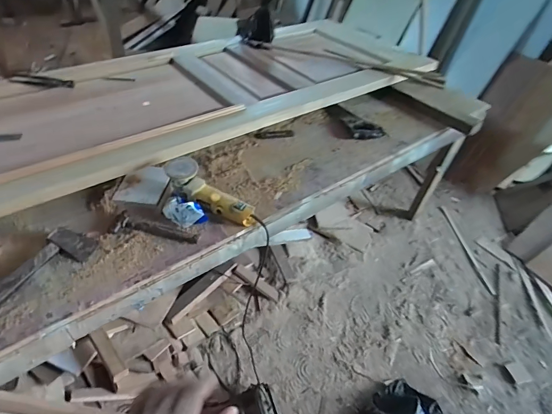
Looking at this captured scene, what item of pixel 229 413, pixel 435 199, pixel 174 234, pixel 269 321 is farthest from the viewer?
pixel 435 199

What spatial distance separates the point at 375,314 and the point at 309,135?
1.018 meters

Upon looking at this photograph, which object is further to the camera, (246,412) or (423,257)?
(423,257)

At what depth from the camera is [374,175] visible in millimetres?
1427

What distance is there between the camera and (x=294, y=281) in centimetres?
190.6

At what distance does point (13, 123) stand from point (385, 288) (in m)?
1.798

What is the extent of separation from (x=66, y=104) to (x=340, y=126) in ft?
3.396

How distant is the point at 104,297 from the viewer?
85.6 centimetres

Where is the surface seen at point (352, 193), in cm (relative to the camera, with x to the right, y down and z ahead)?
(47.4, -8.5, 231.6)

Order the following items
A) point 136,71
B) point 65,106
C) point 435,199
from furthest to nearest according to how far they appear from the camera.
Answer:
point 435,199 → point 136,71 → point 65,106

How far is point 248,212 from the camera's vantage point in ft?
3.401

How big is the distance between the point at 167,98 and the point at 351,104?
2.942 ft

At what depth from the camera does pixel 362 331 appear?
1.820 metres

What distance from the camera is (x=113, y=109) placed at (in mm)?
1293

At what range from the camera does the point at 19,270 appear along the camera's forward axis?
0.856 metres

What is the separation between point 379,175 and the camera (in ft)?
4.812

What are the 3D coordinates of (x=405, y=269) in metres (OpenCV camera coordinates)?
(0.728, 0.352, 2.102)

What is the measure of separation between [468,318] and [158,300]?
153.9 centimetres

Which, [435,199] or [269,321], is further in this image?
[435,199]

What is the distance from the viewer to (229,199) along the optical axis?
3.434ft

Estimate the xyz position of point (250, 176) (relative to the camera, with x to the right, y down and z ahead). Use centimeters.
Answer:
(-8.6, -10.3, 122.7)

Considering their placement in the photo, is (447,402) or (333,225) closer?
(447,402)

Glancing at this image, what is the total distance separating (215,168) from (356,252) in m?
1.181
